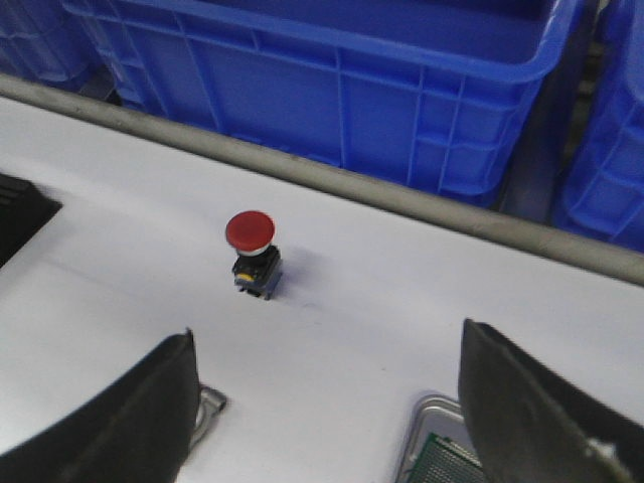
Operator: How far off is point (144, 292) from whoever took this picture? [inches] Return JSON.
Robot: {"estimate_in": 17.2}
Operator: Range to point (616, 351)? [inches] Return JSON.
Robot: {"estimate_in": 15.2}
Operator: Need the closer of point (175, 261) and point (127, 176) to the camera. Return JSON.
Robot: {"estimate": "point (175, 261)"}
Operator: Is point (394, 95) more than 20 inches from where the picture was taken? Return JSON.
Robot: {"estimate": false}
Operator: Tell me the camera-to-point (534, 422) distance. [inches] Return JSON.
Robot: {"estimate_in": 3.1}
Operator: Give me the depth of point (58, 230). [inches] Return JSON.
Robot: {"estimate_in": 19.0}
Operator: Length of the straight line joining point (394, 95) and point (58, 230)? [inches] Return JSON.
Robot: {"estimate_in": 13.5}
